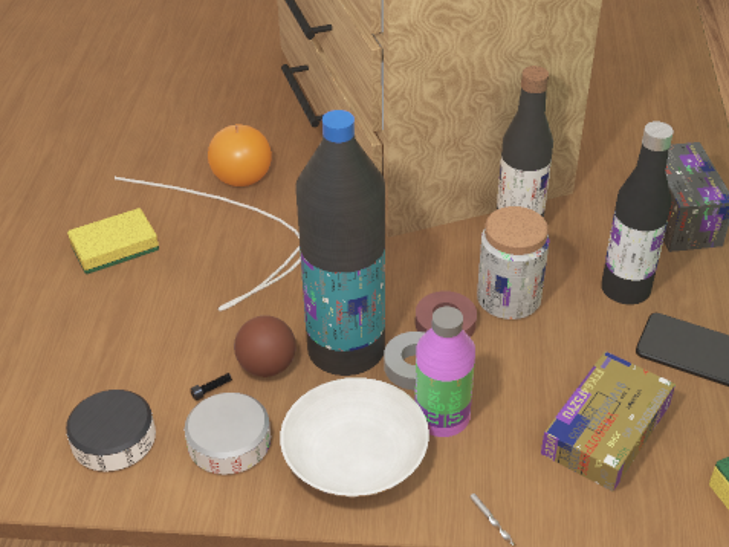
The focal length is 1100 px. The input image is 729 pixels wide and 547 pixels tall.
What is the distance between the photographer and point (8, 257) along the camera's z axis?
1.355 m

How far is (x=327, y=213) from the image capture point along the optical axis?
104.9 cm

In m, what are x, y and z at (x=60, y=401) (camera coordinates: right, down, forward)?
(-0.324, 0.136, 1.188)

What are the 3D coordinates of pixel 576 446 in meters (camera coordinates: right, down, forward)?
(0.212, 0.173, 1.085)

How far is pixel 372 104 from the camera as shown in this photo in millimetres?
1259

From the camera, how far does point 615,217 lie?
1.224 metres

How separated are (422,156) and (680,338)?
36.7cm

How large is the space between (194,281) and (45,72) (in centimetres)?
52.8

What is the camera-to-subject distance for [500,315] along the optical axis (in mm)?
1258

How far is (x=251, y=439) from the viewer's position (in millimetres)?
1102

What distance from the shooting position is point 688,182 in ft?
4.361

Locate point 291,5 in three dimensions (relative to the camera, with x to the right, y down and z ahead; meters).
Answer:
(-0.092, -0.336, 1.380)

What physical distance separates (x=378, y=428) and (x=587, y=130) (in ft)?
1.997

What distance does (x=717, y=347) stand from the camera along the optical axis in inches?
47.94

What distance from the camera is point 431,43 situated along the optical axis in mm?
1200
